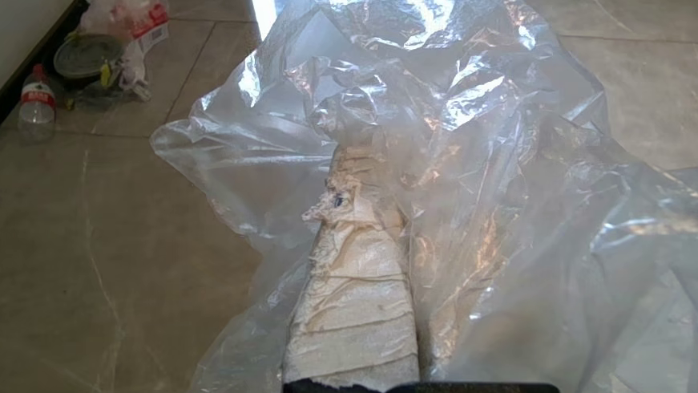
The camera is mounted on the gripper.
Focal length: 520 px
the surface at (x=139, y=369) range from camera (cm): 77.7
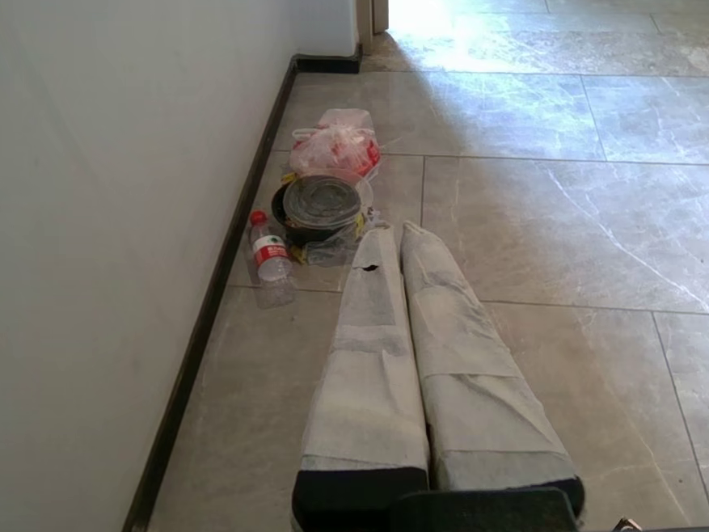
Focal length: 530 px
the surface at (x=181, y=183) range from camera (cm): 82.2
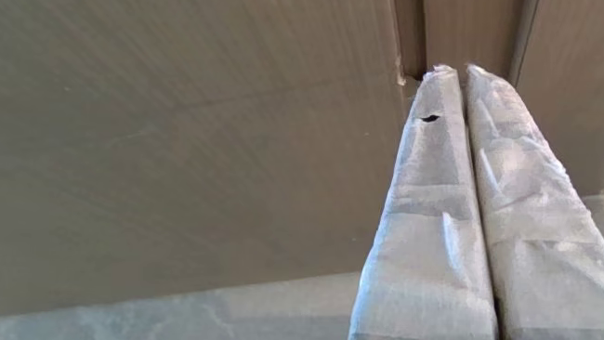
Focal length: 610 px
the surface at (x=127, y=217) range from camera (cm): 45.5
